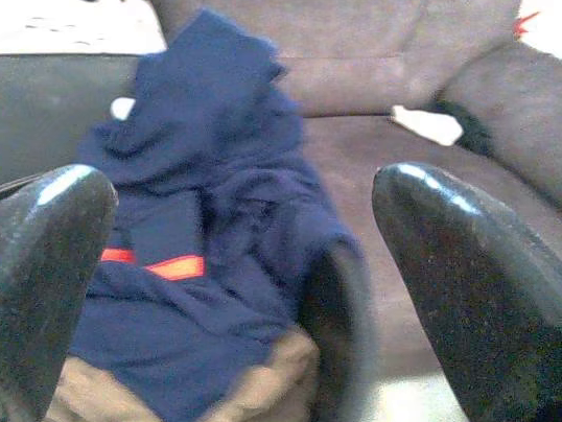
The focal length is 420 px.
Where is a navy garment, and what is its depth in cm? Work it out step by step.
Pixel: (209, 136)
Endpoints: (78, 356), (293, 103)
Span in pixels = √((293 - 78)² + (356 - 103)²) = 332 px
Physical span ≈ 23.7 cm
Distance from the camera = focal length · physical span / span in pixels = 420 · 23.7 / 332 = 30.0 cm
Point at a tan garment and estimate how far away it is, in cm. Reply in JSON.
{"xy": [95, 415], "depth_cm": 24.6}
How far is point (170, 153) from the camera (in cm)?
32.0
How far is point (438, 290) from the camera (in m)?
0.079
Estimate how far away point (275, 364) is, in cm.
26.5
